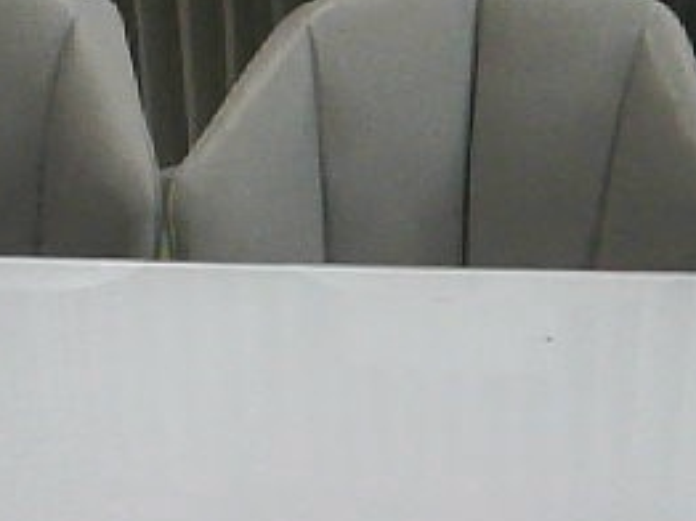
**Give the depth of point x=367, y=6 relative to the camera. (in m) Number only.**
1.187

**Checking: how far is point x=652, y=1 from point x=70, y=59 (m)? Number only.**
0.507

**For this image, is point x=397, y=208 less than 3 m away from the camera? (Y/N)**
Y

**Which is the closer of the two, point x=70, y=59 or point x=383, y=501?**
point x=383, y=501

**Guess how far point x=49, y=288 is from the lens. (in m) Number only.**
0.858

**If you measured straight from point x=367, y=6 to point x=81, y=120 with a ruler, what would you get (m)? Number only.**
0.272

**depth from camera for point x=652, y=1
(in m) Number only.**
1.147

